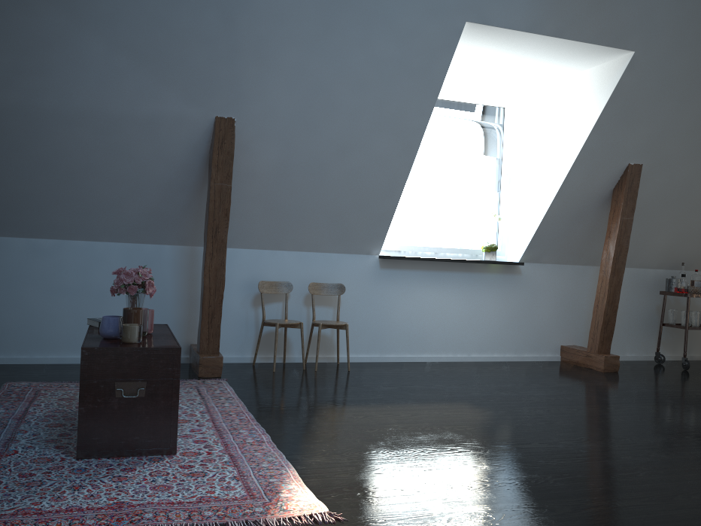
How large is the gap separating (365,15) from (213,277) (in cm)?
211

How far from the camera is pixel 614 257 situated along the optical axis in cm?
598

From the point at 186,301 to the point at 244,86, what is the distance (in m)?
1.84

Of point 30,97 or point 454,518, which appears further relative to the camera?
point 30,97

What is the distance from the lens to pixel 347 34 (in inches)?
176

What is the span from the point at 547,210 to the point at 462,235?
54.8 ft

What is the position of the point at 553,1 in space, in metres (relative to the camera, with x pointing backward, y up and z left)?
(-4.63, 1.81, -1.41)

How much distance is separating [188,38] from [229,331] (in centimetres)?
238

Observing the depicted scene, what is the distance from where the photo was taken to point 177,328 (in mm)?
5385

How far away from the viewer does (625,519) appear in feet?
8.29

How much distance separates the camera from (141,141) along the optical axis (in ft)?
15.3

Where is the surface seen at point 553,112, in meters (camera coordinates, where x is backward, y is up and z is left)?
(-5.99, 1.35, -1.82)

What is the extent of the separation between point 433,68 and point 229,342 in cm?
270

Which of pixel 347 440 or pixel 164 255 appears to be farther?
pixel 164 255

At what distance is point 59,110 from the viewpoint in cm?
438

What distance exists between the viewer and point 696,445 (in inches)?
144

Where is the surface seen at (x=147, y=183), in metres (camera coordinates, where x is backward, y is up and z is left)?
(-4.91, 0.58, 1.50)

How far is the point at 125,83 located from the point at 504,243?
3849mm

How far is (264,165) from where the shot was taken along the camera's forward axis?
5.03m

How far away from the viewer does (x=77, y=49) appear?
414cm

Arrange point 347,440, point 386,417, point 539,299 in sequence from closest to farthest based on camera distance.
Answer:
1. point 347,440
2. point 386,417
3. point 539,299

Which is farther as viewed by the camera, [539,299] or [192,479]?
[539,299]

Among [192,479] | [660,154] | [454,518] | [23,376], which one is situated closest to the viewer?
[454,518]
